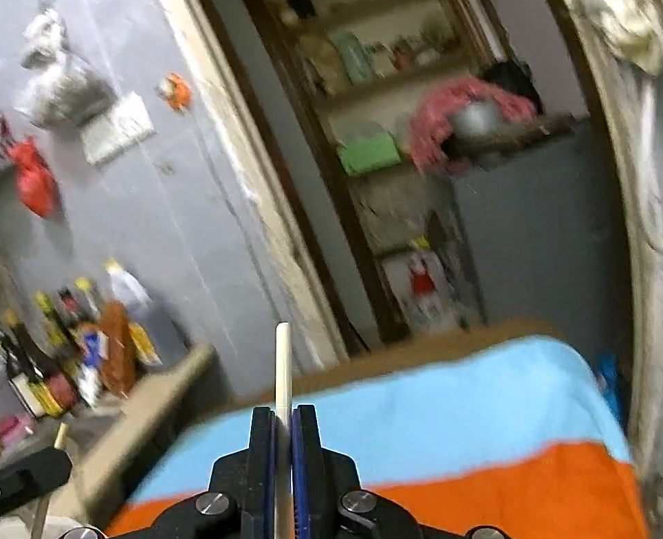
[request] How far into the scene is pixel (x=44, y=29), counting from the camera in centimetres? A rough figure will do. Write numbers in words.
[reply] sixty-two centimetres
[request] Would you say pixel (x=444, y=70) sits under 80 centimetres away from the camera?
[reply] no
[request] Identify whichever of pixel (x=434, y=0) and pixel (x=21, y=436) lies farther from the camera.
[reply] pixel (x=434, y=0)
[request] From this vantage point, how far off is pixel (x=491, y=297) in centimetres? A rough figure will do. Write numbers in words.
[reply] one hundred eleven centimetres
